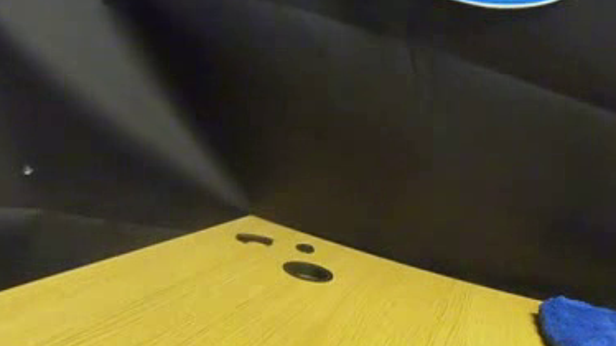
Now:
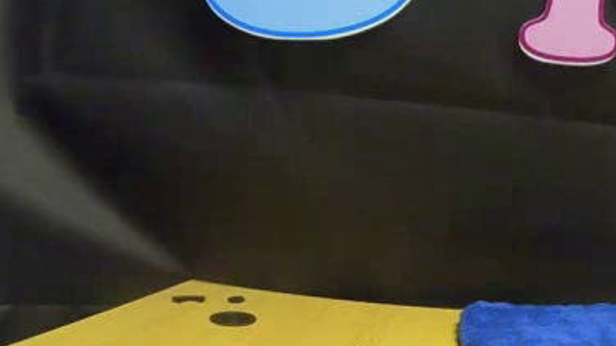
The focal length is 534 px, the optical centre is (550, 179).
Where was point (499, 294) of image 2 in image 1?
[573, 290]
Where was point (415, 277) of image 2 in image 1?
[489, 257]
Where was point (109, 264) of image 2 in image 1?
[166, 184]
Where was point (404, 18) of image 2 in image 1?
[564, 5]
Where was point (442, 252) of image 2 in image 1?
[530, 241]
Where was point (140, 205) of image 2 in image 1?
[222, 129]
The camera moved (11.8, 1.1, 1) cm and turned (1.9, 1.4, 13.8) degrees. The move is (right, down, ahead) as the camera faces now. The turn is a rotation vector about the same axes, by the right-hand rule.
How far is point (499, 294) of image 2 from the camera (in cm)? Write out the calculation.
Match in image 1: (573, 290)
Lens distortion: too large to triangulate
Estimated depth ≈ 66.9 cm
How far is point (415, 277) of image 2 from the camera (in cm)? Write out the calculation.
Match in image 1: (489, 257)
Lens distortion: too large to triangulate
Estimated depth ≈ 64.8 cm
